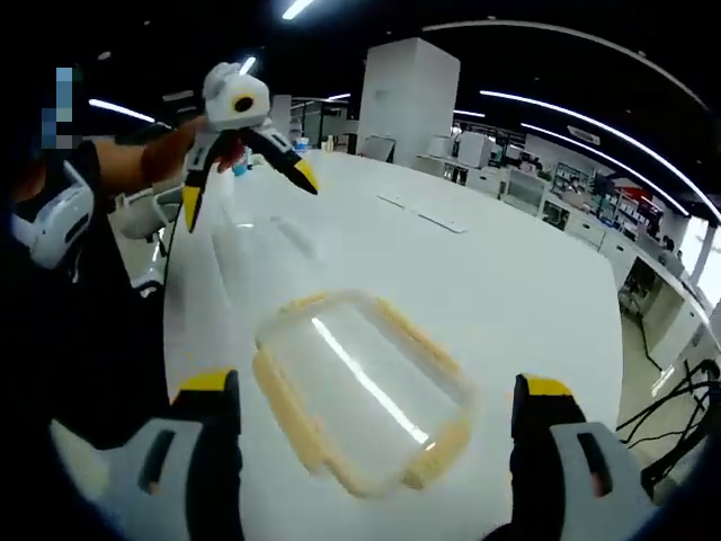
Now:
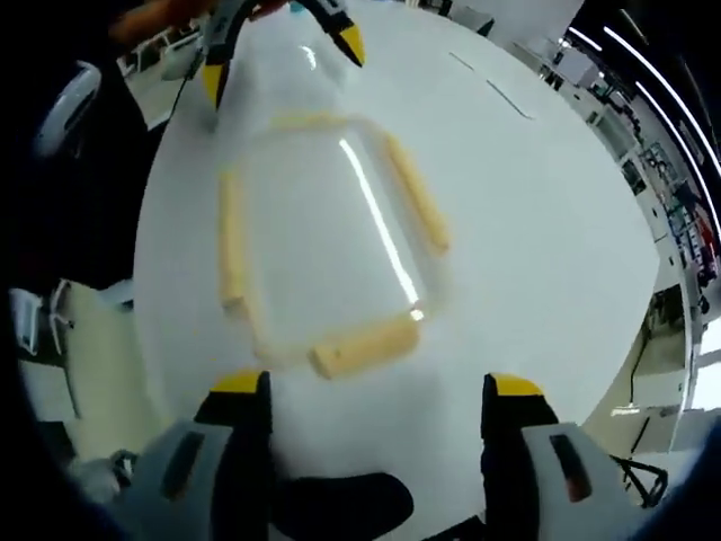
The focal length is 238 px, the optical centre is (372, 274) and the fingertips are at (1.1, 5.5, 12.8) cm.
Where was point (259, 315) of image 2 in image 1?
[347, 464]
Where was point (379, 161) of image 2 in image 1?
[381, 325]
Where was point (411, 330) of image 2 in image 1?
[463, 427]
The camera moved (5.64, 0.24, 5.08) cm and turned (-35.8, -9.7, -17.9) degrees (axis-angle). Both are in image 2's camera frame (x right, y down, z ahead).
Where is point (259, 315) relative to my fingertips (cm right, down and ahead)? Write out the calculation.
In image 1: (347, 464)
Lens distortion: too large to triangulate
Depth by eye ≈ 14.3 cm
Right of the camera ≈ -7.5 cm
Down from the camera ≈ 2.7 cm
From the fingertips = (right, down, depth) − fingertips = (-7.5, 2.7, 14.3) − (1.1, 5.5, 12.8) = (-8.6, -2.8, 1.5) cm
Would the fingertips close on that exact spot? no
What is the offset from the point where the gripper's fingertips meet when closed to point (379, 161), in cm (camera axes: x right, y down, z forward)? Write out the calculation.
In image 1: (381, 325)
Lens distortion: small
Without the rotation = (381, 325) rotated by (35.8, 9.7, 17.9) degrees = (432, 179)
Parallax in x = 432 − 379 = 53 px
Pixels from centre = 432 − 372 = 60 px
Depth = (focal length × move right − pixels from centre × move ahead) ÷ parallax = (238 × 5.64 − 60 × 5.08) ÷ 53 = (1342.32 − 304.8) ÷ 53 = 1037.52 ÷ 53 = 19.6 cm
Right of the camera ≈ 0.6 cm
Down from the camera ≈ -10.1 cm
From the fingertips = (right, down, depth) − fingertips = (0.6, -10.1, 19.6) − (1.1, 5.5, 12.8) = (-0.5, -15.6, 6.8) cm
Would the fingertips close on that exact spot? no
